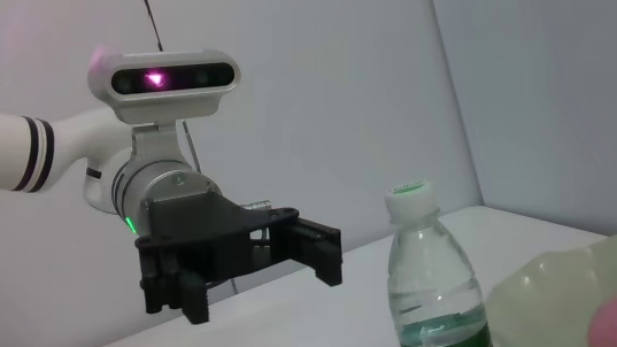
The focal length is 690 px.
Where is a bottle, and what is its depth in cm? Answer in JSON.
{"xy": [437, 306], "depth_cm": 43.2}
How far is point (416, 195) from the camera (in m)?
0.426
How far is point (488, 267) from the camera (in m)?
0.766
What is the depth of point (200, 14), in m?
0.840
